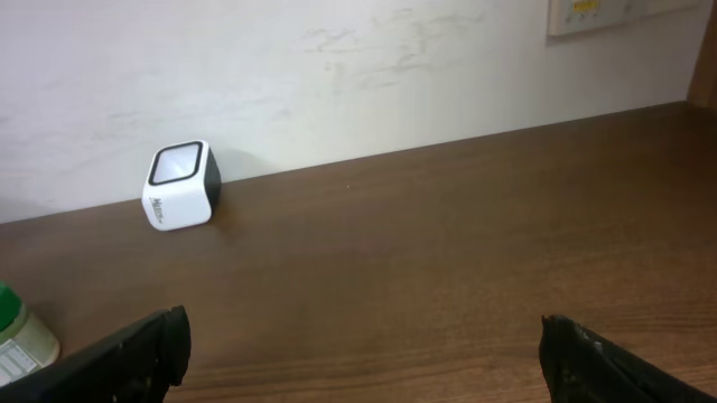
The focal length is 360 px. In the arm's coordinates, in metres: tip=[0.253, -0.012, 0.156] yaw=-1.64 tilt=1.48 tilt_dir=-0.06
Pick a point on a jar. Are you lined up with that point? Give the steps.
Jar: pixel (28, 341)
Where the gripper would land if lowered straight down: below the picture
Error right in the picture ≈ -0.312 m
Error up in the picture ≈ 0.143 m
Picture right, in the arm's axes = (cos(yaw), sin(yaw)) = (cos(-1.64), sin(-1.64)) = (-0.069, -0.998)
Picture up, in the arm's axes = (-sin(yaw), cos(yaw)) = (0.998, -0.069)
Move = error right * picture right + error up * picture up = -0.312 * (-0.069, -0.998) + 0.143 * (0.998, -0.069) = (0.164, 0.302) m
Goal = tip + move = (0.253, -0.012) + (0.164, 0.302) = (0.417, 0.290) m
Distance to move = sqrt(0.164^2 + 0.302^2) = 0.344 m
Lined up (within 0.02 m)? 0.344 >= 0.02, so no
